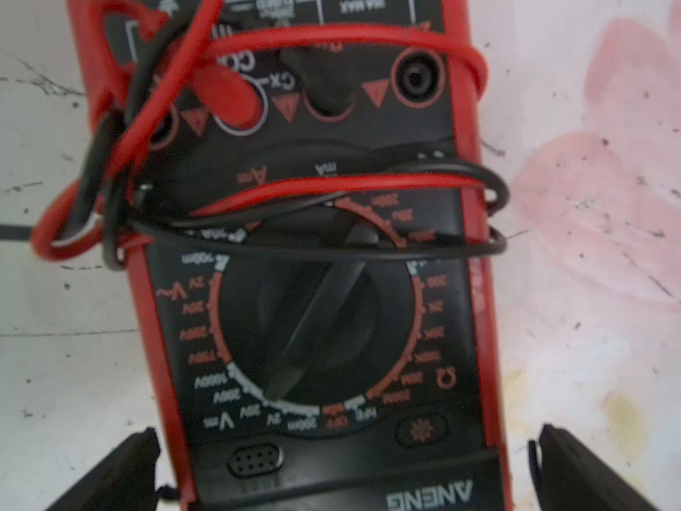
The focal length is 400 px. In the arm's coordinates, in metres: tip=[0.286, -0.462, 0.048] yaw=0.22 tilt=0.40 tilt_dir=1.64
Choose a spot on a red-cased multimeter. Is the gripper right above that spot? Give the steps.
Red-cased multimeter: pixel (339, 449)
Spot straight below the gripper: (349, 451)
Error right in the picture ~ -0.002 m
Error up in the picture ~ 0.000 m
Picture right, in the arm's axes = (cos(yaw), sin(yaw)) = (cos(0.22), sin(0.22)) = (0.976, 0.218)
Picture up, in the arm's axes = (-sin(yaw), cos(yaw)) = (-0.218, 0.976)
Move = error right * picture right + error up * picture up = -0.002 * (0.976, 0.218) + 0.000 * (-0.218, 0.976) = (-0.002, 0.000) m
New position = tip + move = (0.286, -0.462) + (-0.002, 0.000) = (0.284, -0.462) m
Length of the move = sqrt((-0.002)**2 + 0.000**2) = 0.002 m
Lined up (within 0.02 m)? 0.002 < 0.02, so yes
